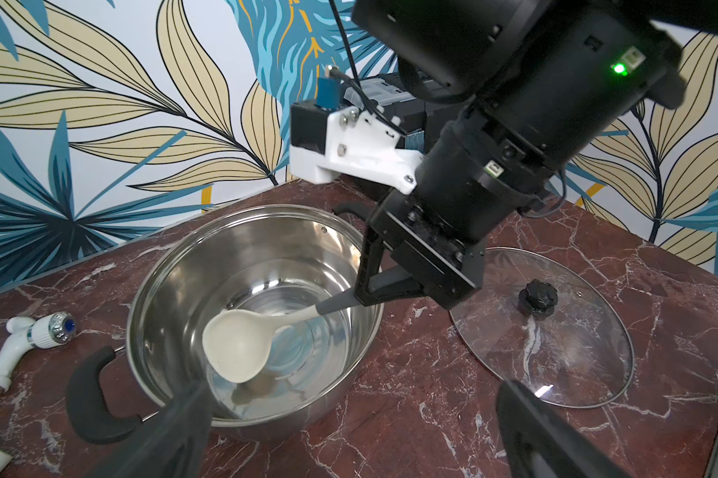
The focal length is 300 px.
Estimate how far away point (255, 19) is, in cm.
51.8
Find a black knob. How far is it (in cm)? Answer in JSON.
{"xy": [538, 296], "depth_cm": 40.8}
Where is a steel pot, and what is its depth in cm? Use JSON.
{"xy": [272, 257], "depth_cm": 44.0}
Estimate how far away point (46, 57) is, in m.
0.389
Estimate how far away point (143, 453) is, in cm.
6.7
